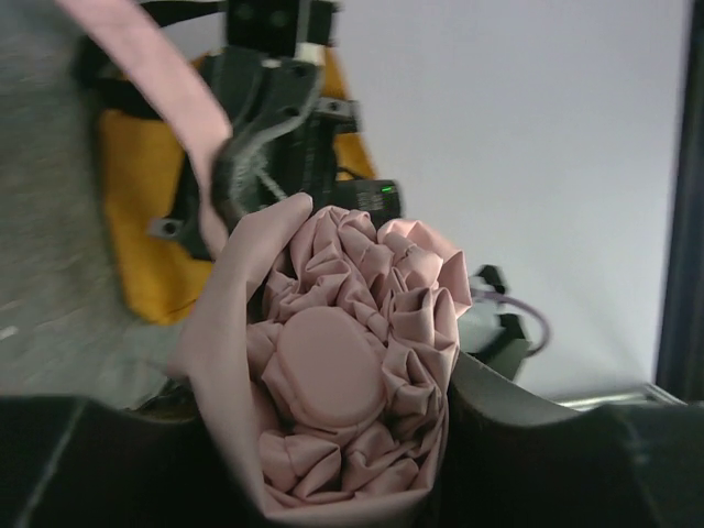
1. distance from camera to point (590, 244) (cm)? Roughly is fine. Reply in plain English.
Maybe 86 centimeters.
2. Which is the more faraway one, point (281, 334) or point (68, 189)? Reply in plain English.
Point (68, 189) is more distant.
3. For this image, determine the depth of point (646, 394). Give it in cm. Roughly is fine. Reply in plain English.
About 93 centimeters.
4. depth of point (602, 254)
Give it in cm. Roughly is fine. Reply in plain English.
It's 87 centimeters away.
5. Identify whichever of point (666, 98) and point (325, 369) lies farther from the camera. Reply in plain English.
Looks like point (666, 98).
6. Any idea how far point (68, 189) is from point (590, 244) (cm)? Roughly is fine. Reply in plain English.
~87 centimeters
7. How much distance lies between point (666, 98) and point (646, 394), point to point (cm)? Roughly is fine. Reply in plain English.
It comes to 61 centimeters.
